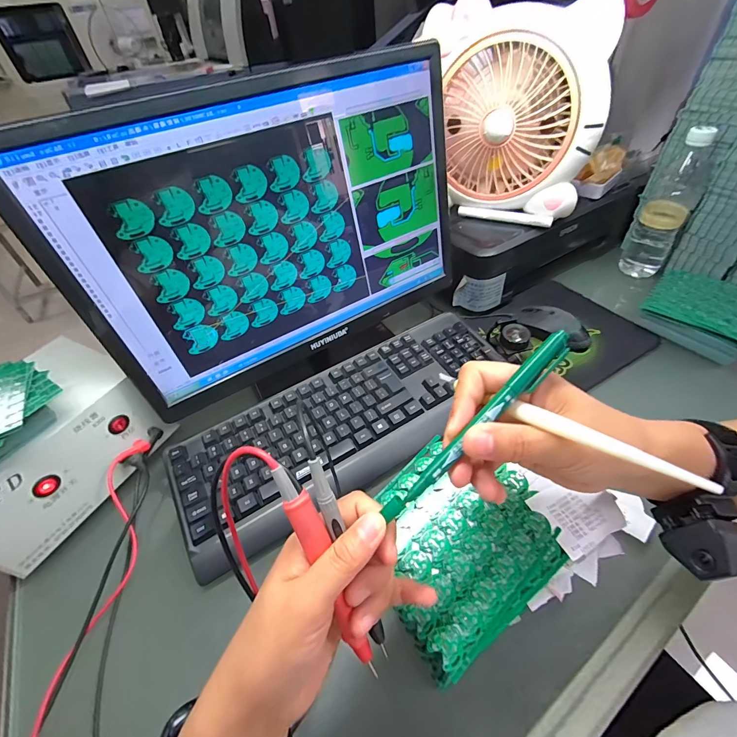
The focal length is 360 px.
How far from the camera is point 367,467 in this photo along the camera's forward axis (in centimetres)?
38.2

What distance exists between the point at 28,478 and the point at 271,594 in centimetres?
31.5

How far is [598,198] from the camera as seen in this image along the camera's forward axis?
584 millimetres

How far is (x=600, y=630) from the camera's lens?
0.31m

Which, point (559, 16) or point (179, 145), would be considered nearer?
point (179, 145)

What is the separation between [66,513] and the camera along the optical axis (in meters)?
0.39

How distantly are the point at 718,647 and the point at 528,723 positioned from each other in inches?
42.19

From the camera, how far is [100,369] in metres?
0.40

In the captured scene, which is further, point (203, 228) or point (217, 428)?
point (217, 428)

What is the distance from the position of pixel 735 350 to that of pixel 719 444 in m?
0.34

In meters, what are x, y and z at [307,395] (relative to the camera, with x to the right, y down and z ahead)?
(-0.078, 0.034, 0.464)

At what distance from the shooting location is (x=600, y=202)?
0.59 meters

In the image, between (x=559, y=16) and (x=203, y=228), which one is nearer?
(x=203, y=228)

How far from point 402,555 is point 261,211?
34.7cm

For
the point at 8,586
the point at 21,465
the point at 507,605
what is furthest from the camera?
the point at 8,586

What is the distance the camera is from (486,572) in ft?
0.84

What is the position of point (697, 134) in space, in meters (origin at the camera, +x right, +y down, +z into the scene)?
(0.462, -0.329, 0.487)

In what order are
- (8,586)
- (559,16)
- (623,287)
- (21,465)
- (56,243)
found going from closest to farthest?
1. (56,243)
2. (21,465)
3. (8,586)
4. (559,16)
5. (623,287)

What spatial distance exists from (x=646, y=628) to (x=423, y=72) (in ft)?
1.89

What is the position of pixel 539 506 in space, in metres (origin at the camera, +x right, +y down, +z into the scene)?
(0.132, 0.106, 0.279)

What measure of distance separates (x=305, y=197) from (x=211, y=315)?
0.541ft

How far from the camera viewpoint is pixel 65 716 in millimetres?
304

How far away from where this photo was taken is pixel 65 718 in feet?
0.99
